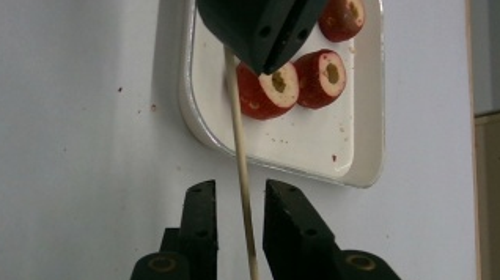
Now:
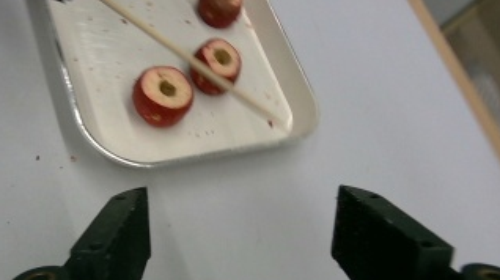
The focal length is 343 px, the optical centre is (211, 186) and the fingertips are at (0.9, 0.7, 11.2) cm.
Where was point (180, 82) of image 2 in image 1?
[291, 81]
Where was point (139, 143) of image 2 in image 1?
[221, 121]
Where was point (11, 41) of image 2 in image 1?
out of view
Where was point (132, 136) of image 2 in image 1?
[219, 110]
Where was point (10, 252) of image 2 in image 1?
[56, 183]
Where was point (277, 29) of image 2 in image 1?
[378, 69]
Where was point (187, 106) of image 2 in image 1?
[288, 108]
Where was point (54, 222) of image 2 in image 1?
[111, 169]
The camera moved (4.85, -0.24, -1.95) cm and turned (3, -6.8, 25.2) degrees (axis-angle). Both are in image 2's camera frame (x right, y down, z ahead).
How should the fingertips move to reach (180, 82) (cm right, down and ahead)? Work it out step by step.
Match in image 1: (291, 81)
Lens distortion: small
Corrected for the turn = (291, 81) rotated by (-3, 6.8, -25.2) degrees = (282, 64)
Shift in x = 282 - 180 = 102 px
Pixels from centre = 282 - 211 = 71 px
Depth = (focal length × move right - pixels from centre × move ahead) / shift = (343 × 4.85 - 71 × (-1.95)) / 102 = (1663.55 - (-138.45)) / 102 = 1802 / 102 = 17.7 cm
Right of the camera = (x - centre x) × depth / focal length = (180 - 211) × 17.7 / 343 = -1.6 cm
Down from the camera = (y - centre y) × depth / focal length = (82 - 186) × 17.7 / 343 = -5.4 cm
From the fingertips = (right, down, depth) - fingertips = (-1.6, -5.4, 17.7) - (0.9, 0.7, 11.2) = (-2.5, -6.1, 6.5) cm
Would closing now pinch that exact spot? no
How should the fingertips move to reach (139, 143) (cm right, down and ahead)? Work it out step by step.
Match in image 1: (221, 121)
Lens distortion: small
Corrected for the turn = (221, 121) rotated by (-3, 6.8, -25.2) degrees = (236, 132)
Shift in x = 236 - 139 = 97 px
Pixels from centre = 236 - 211 = 25 px
Depth = (focal length × move right - pixels from centre × move ahead) / shift = (343 × 4.85 - 25 × (-1.95)) / 97 = (1663.55 - (-48.75)) / 97 = 1712.3 / 97 = 17.7 cm
Right of the camera = (x - centre x) × depth / focal length = (139 - 211) × 17.7 / 343 = -3.7 cm
Down from the camera = (y - centre y) × depth / focal length = (143 - 186) × 17.7 / 343 = -2.2 cm
From the fingertips = (right, down, depth) - fingertips = (-3.7, -2.2, 17.7) - (0.9, 0.7, 11.2) = (-4.6, -2.9, 6.5) cm
Would closing now pinch that exact spot? no
